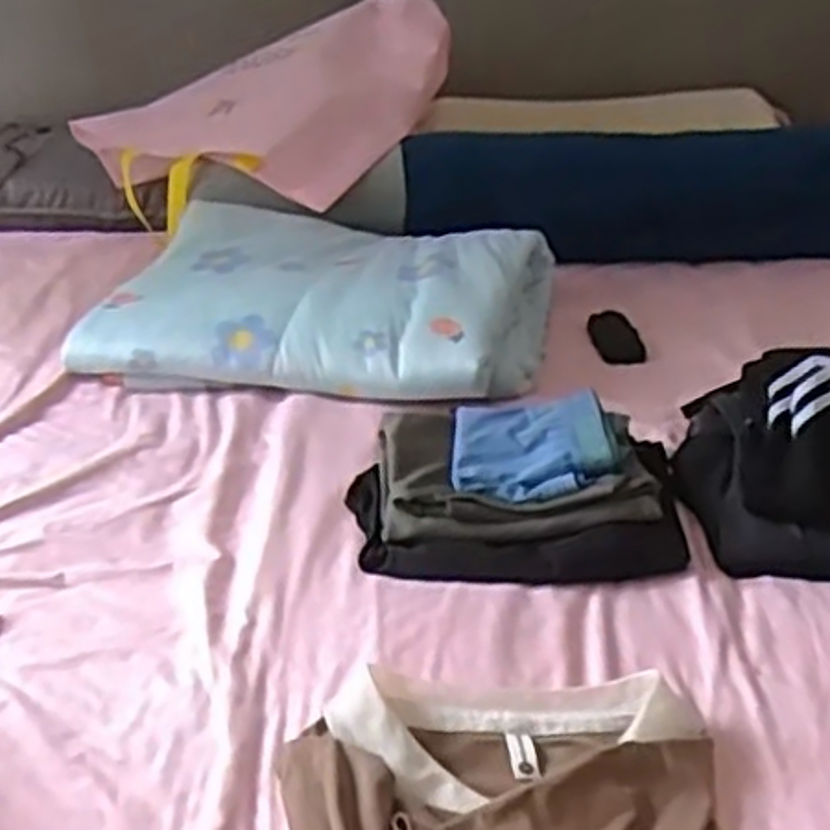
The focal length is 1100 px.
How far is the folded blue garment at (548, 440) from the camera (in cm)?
100.7
